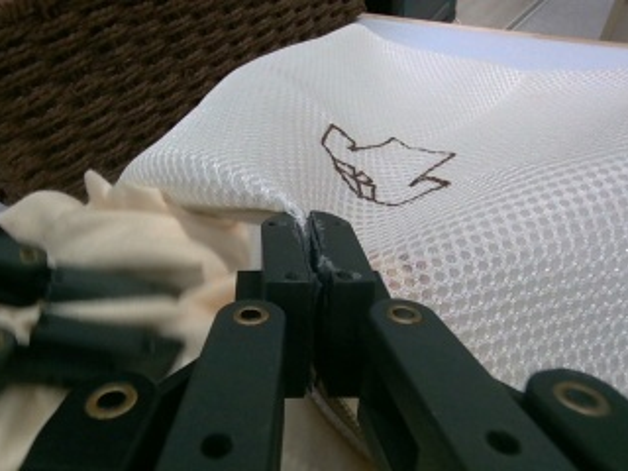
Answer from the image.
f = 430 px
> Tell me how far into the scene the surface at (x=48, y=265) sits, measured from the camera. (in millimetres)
105 millimetres
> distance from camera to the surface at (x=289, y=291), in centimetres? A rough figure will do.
8 centimetres
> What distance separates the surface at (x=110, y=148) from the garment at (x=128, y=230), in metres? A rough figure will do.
0.17 metres
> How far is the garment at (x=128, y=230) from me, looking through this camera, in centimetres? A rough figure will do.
13 centimetres
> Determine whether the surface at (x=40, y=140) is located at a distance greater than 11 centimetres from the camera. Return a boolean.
True
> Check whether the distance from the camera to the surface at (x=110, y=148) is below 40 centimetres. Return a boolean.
True
